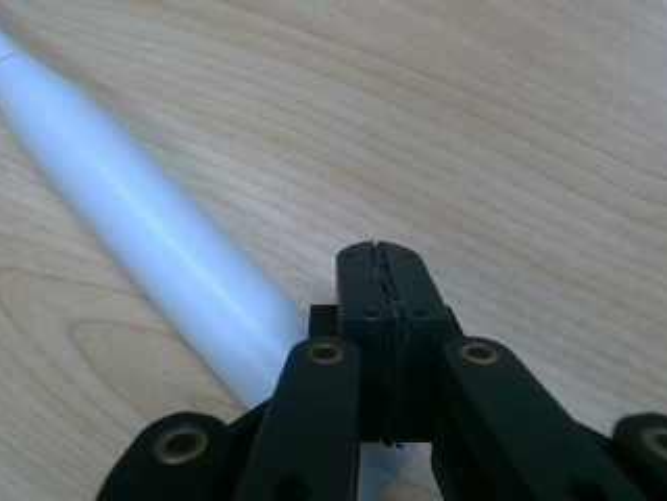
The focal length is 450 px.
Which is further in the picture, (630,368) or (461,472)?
(630,368)

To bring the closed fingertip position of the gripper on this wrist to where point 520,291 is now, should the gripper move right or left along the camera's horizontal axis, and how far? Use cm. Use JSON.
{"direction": "right", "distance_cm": 4.4}

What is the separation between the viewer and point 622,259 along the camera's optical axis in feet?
0.443

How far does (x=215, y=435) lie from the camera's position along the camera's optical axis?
0.058 m

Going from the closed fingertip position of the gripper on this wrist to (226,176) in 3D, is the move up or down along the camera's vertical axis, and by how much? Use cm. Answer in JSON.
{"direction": "up", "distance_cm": 2.9}

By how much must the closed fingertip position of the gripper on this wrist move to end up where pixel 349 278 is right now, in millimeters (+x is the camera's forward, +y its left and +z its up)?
(-23, 7, 1)

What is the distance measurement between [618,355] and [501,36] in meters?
0.115

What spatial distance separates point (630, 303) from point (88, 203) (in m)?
0.156

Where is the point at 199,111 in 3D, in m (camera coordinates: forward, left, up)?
(0.146, 0.043, 0.045)

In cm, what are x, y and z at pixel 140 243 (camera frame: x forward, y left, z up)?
(11.8, 5.0, 0.2)

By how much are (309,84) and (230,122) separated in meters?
0.029

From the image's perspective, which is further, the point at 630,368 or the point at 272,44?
the point at 272,44

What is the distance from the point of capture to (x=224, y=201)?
0.135m

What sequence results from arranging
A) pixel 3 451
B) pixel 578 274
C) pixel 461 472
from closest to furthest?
pixel 461 472 < pixel 3 451 < pixel 578 274

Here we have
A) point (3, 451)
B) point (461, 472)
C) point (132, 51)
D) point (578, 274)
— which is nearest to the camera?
point (461, 472)

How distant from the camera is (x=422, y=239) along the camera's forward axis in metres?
0.134

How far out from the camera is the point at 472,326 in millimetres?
126

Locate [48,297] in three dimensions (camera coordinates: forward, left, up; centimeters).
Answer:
(12.3, 7.8, -1.3)

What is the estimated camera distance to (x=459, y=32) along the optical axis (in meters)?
0.162

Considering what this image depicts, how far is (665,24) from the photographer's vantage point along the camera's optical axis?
0.168m

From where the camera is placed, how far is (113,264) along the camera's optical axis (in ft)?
0.419

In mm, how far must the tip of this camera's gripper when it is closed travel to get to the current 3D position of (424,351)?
37

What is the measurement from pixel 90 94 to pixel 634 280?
0.586 feet

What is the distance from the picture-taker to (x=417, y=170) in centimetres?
14.2

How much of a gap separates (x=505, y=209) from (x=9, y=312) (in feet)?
0.473

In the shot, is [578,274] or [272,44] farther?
[272,44]

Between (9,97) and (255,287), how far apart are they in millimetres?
104
